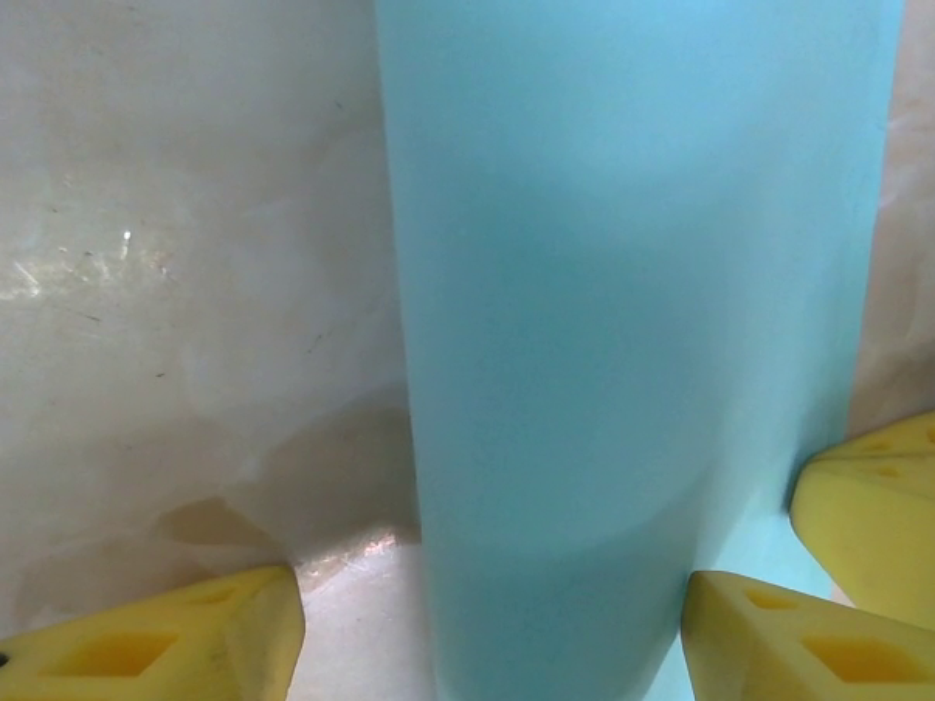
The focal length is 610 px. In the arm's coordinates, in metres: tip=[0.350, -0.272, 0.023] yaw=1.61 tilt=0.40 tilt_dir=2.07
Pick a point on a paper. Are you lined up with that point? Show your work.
Paper: pixel (621, 310)
Spot straight below the gripper: (485, 589)
Gap right in the image ≈ 0.020 m
Gap up in the image ≈ 0.044 m
Image right, in the arm's axes = (cos(yaw), sin(yaw)) = (cos(1.61), sin(1.61)) = (-0.039, 0.999)
Image up, in the arm's axes = (-sin(yaw), cos(yaw)) = (-0.999, -0.039)
Move = gap right × image right + gap up × image up = 0.020 × (-0.039, 0.999) + 0.044 × (-0.999, -0.039) = (-0.045, 0.018) m
New position = tip + move = (0.350, -0.272) + (-0.045, 0.018) = (0.305, -0.254) m
Distance to move = √((-0.045)² + 0.018²) = 0.048 m
Lined up (within 0.02 m)? 0.048 ≥ 0.02, so no
